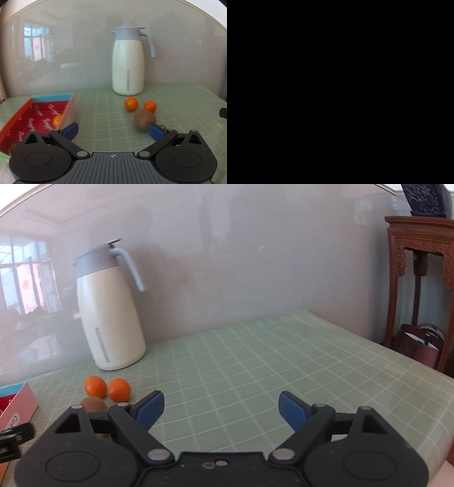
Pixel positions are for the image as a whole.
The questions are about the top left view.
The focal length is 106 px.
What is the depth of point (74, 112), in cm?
29.1
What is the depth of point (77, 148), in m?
0.065
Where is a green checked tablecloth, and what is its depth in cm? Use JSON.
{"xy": [106, 113], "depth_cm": 31.0}
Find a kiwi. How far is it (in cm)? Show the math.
Pixel: (144, 119)
Opposite edges: (135, 126), (152, 112)
Apparent size = sqrt((152 - 135)^2 + (126 - 112)^2) = 22 px
Physical size ≈ 4.8 cm
Depth = focal length * physical size / apparent size = 106 * 4.8 / 22 = 23.1 cm
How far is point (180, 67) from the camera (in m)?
0.494
